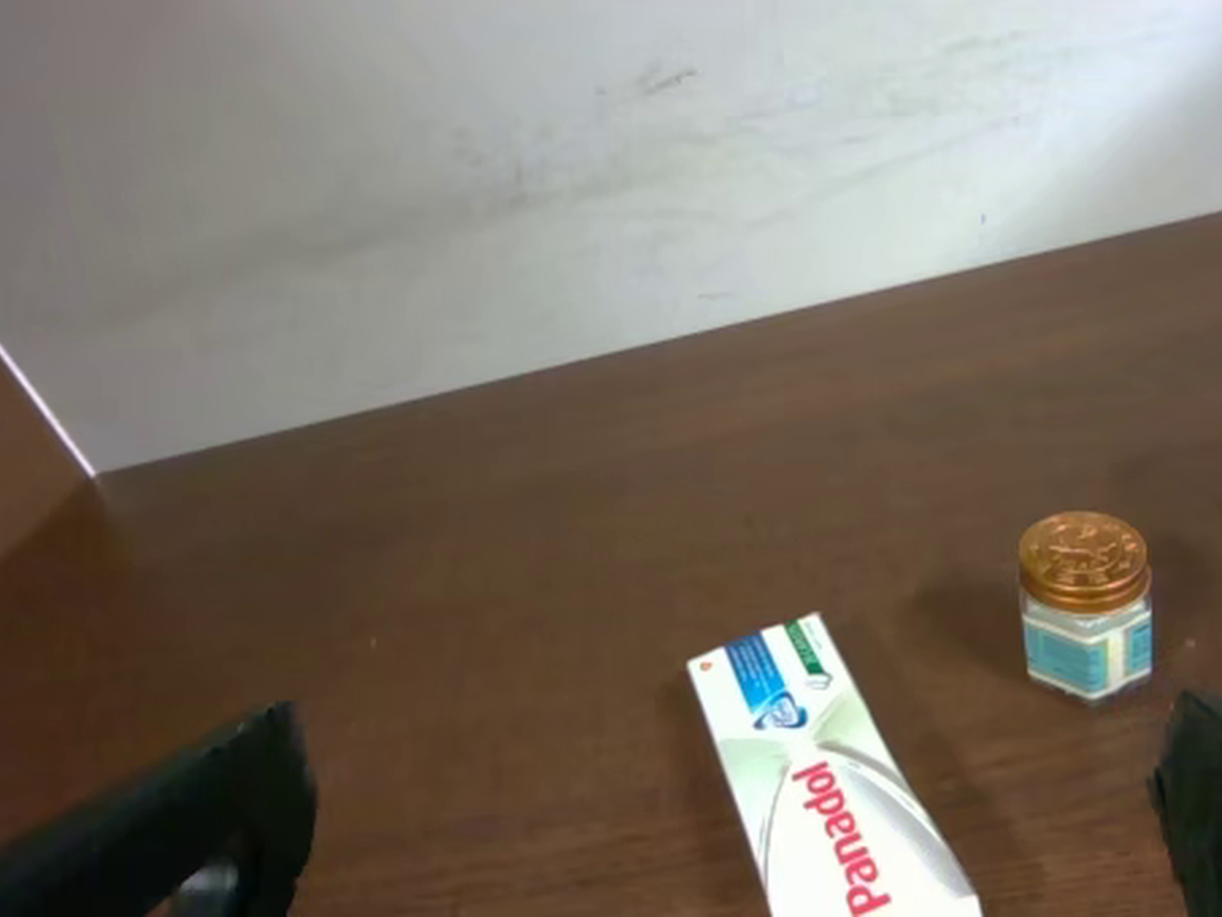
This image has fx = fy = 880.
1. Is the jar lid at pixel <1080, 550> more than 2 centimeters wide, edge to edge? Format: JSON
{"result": true}
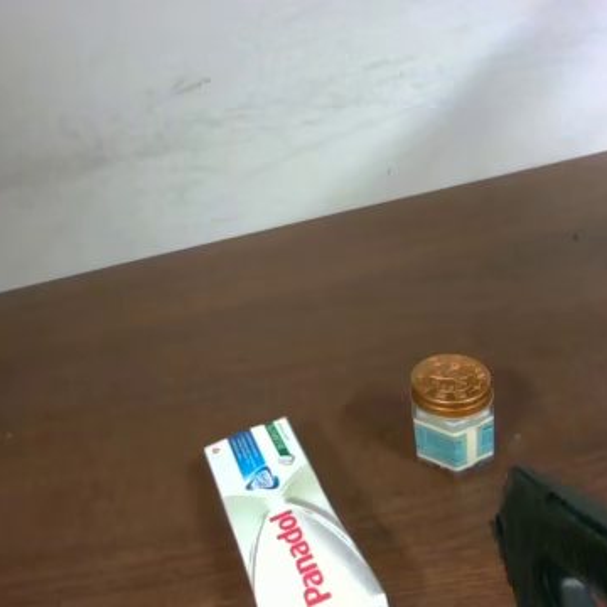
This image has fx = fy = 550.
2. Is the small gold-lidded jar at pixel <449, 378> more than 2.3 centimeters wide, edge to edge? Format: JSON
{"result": true}
